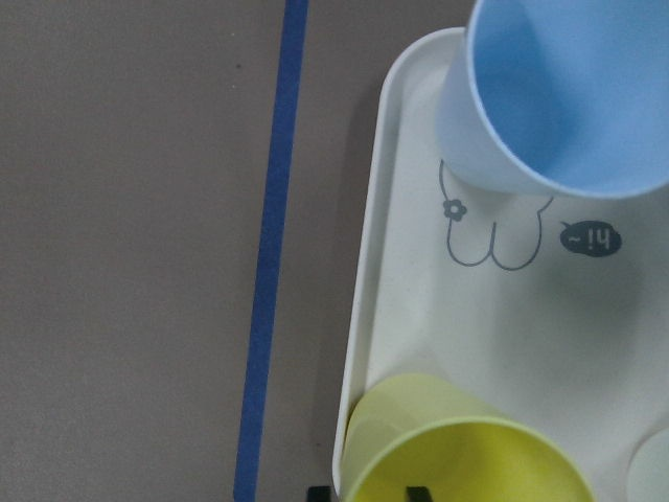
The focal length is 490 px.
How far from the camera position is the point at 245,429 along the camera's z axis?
0.214 metres

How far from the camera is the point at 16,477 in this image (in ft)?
0.692

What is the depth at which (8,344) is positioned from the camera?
210 millimetres

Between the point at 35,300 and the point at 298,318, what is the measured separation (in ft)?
0.374

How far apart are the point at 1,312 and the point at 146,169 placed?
0.288ft

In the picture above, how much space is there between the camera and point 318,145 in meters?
0.213

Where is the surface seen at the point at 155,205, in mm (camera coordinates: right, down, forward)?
(-78, -21, 211)

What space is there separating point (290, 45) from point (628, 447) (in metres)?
0.236

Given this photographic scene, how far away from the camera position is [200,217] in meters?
0.212

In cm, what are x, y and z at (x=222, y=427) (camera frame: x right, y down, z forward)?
(-5.0, 7.6, 21.4)

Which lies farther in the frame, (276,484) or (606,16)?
(276,484)

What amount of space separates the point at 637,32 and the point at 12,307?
263 millimetres

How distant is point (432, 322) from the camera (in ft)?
0.706

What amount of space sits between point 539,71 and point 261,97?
0.119 m

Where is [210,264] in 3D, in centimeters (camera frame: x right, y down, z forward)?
(-5.4, 0.4, 21.2)

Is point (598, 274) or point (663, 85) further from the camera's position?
point (598, 274)

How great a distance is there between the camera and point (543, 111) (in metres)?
0.211

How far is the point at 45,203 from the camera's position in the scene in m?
0.209

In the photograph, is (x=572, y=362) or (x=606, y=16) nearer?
(x=606, y=16)

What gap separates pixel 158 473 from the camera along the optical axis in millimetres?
213

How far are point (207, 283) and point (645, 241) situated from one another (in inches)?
7.74
